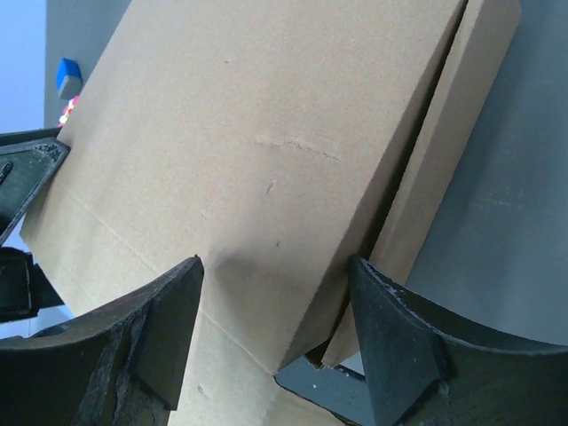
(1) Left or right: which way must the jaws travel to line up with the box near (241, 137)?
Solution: Left.
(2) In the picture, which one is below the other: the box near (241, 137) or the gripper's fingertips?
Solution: The gripper's fingertips.
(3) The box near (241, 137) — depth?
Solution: Approximately 16.3 centimeters.
